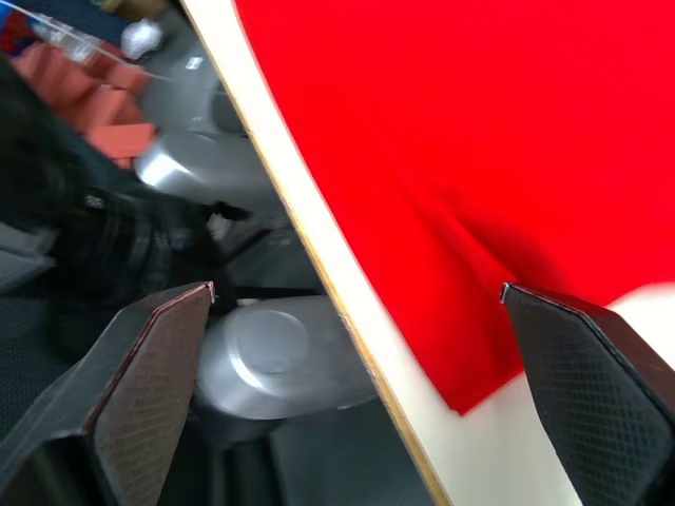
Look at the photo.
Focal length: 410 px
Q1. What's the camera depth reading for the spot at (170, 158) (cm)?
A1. 42.2 cm

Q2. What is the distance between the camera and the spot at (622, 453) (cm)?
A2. 6.1 cm

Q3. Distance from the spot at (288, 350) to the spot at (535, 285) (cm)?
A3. 24.0 cm

